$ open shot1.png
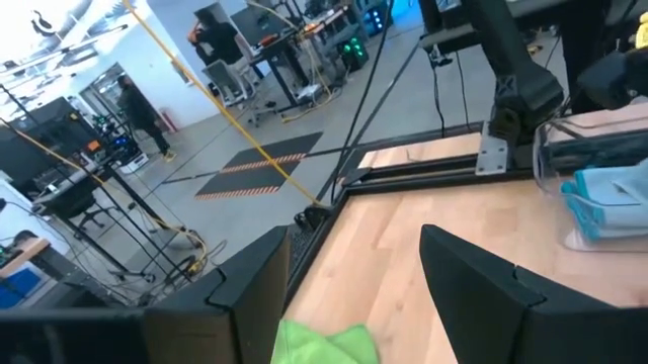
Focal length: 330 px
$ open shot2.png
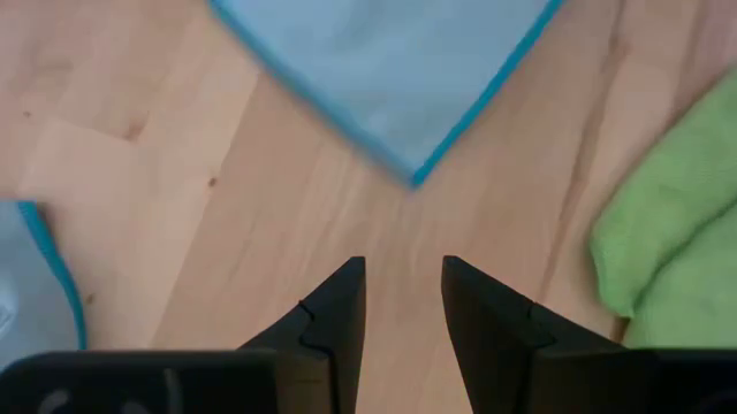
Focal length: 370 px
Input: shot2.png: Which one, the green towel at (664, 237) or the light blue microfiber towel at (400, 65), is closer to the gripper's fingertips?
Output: the light blue microfiber towel
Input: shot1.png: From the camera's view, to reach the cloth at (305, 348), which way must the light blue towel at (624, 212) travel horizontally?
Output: left
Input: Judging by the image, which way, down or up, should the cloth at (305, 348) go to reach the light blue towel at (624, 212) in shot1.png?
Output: up
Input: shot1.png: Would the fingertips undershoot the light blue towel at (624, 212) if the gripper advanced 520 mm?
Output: no
